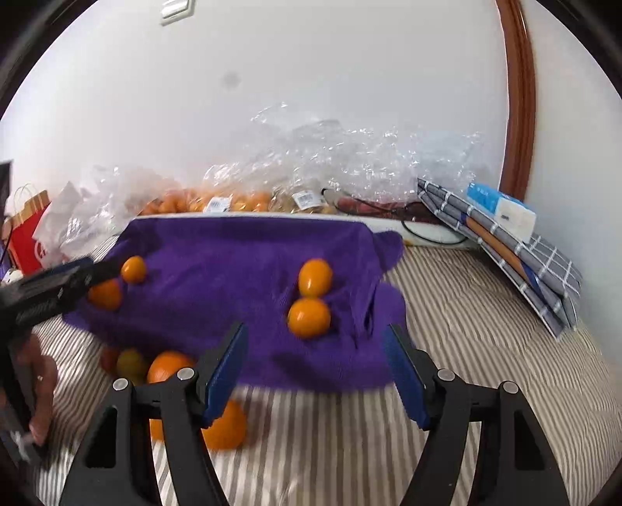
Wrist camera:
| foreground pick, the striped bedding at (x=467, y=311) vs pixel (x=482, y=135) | The striped bedding at (x=467, y=311). |
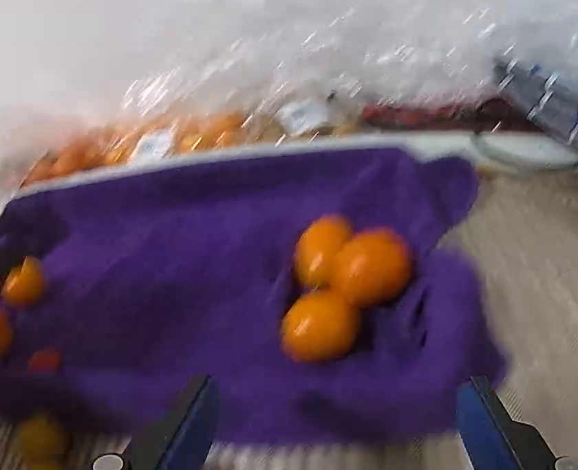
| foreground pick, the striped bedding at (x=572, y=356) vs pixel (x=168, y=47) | The striped bedding at (x=572, y=356). |
